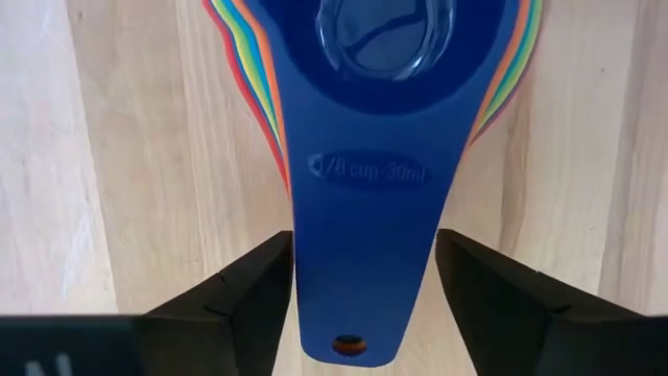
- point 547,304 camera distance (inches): 2.4
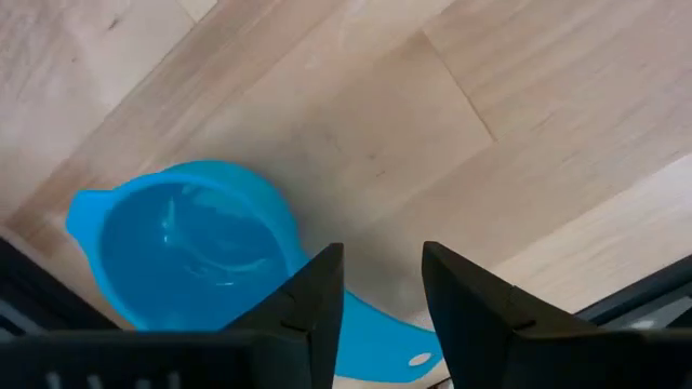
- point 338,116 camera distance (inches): 5.0
